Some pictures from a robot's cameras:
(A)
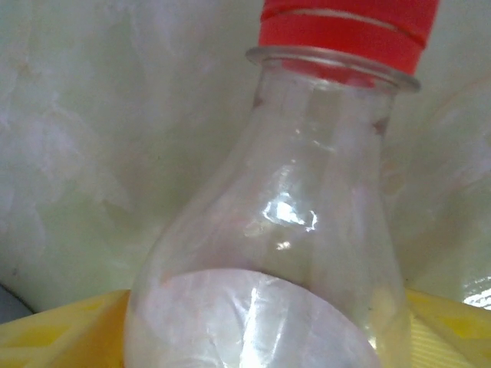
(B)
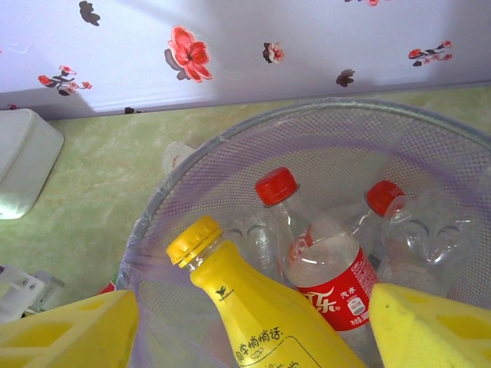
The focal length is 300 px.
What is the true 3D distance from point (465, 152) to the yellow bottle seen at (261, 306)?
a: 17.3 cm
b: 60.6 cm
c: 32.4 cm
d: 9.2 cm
a

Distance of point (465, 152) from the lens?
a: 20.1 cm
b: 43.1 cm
a

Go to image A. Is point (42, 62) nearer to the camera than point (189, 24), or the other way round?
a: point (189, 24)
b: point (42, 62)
a

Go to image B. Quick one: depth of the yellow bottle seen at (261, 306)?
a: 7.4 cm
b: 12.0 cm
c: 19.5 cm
c

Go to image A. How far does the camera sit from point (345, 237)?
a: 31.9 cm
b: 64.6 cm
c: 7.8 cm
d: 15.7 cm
c

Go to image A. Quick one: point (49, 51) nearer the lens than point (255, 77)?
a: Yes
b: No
b

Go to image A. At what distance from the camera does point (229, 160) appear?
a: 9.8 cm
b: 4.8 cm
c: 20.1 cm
a

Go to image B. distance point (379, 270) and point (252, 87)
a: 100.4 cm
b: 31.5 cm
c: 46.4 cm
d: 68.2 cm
c

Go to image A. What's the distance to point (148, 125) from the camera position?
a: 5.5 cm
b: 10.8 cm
b

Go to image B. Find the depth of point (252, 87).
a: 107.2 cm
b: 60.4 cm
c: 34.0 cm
b

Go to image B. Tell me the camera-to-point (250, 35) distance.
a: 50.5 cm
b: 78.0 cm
a

